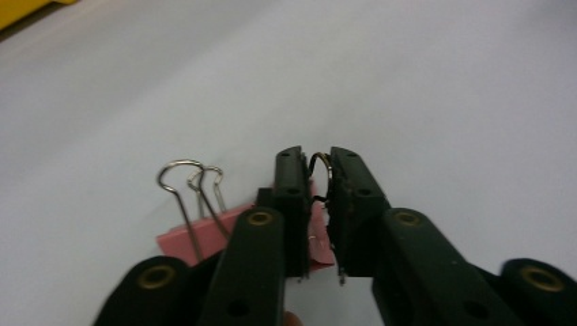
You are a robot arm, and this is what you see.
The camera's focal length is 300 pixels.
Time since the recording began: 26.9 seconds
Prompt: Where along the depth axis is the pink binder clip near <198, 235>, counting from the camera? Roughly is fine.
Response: 104 mm

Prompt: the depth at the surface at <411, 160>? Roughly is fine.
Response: 150 mm

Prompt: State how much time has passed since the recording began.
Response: 26.9 seconds have passed since the recording began.

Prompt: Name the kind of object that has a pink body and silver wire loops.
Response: A binder clip.

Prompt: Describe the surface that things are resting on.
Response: They are resting on a plain, pale white or light grey surface.

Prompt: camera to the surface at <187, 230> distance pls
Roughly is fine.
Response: 105 mm

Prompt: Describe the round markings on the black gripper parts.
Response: The black parts have small brass-coloured rings around dark holes.

